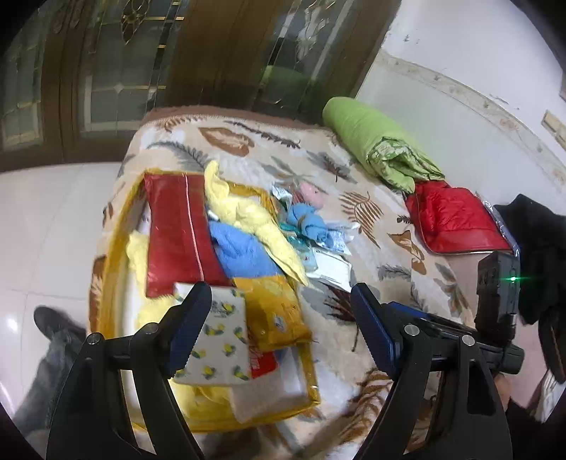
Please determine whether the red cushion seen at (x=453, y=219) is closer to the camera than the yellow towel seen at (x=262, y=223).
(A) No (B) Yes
A

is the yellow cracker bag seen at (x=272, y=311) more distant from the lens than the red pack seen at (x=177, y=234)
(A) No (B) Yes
A

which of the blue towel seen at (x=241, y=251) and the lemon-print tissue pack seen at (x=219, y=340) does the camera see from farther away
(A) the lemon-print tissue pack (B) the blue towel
B

